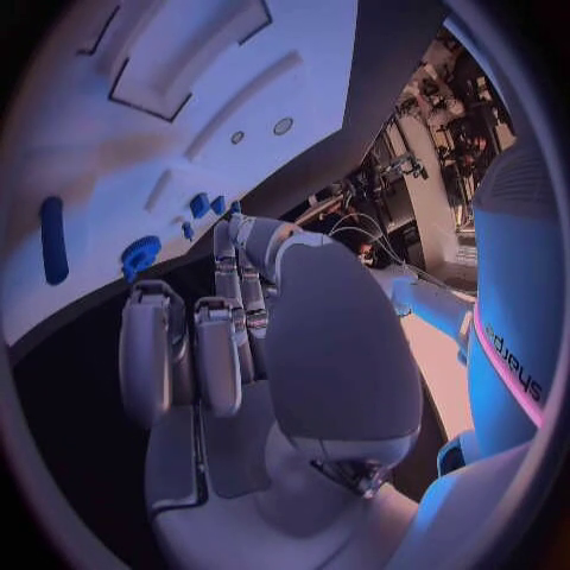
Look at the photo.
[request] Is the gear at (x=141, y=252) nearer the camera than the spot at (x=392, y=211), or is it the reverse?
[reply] the gear at (x=141, y=252)
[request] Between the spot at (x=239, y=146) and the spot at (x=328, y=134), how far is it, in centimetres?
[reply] 15.4 cm
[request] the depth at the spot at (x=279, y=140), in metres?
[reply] 0.158 m
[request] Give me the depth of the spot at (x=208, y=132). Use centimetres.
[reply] 9.6 cm
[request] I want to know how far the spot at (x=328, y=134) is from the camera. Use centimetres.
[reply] 20.0 cm
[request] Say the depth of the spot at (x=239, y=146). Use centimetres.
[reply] 13.2 cm
